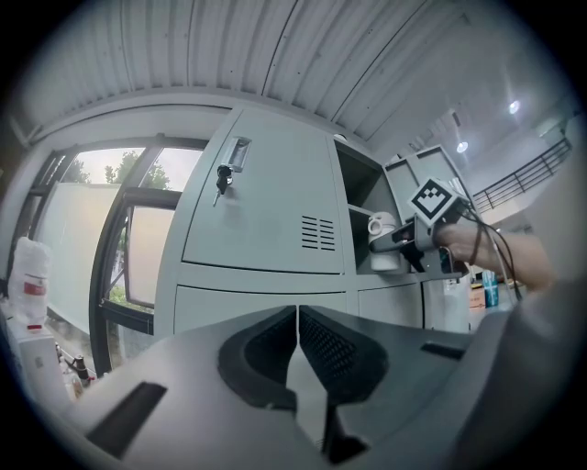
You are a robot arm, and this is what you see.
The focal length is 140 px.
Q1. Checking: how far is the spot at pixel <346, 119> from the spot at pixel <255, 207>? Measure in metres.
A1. 1.625m

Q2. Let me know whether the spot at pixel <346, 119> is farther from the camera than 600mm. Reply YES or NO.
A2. YES

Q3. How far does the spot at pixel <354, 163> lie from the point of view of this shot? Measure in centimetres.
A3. 47.1cm

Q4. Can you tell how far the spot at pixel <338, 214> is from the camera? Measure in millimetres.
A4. 284mm

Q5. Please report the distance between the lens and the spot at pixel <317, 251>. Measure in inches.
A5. 9.3in

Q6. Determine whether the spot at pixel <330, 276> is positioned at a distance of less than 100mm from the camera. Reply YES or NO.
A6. NO

